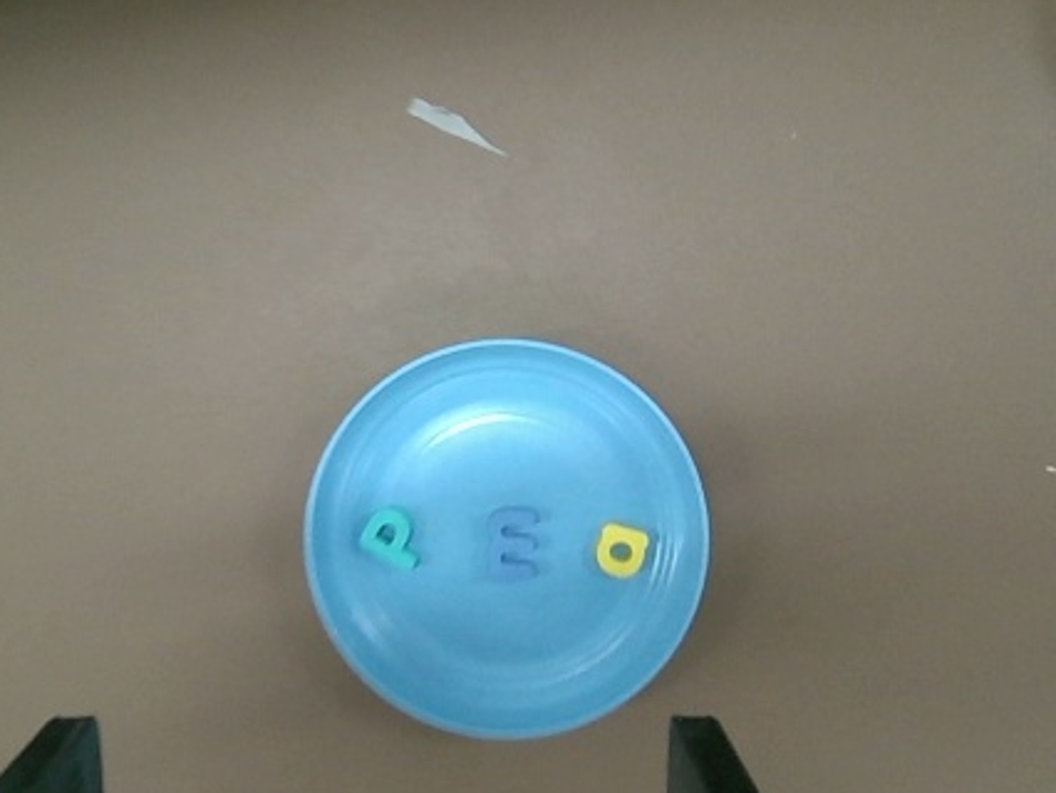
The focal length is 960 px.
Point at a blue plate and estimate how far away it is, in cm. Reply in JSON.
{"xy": [509, 531], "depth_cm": 49.0}
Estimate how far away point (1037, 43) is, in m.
0.480
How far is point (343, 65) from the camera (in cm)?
49.1
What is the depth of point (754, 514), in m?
0.492
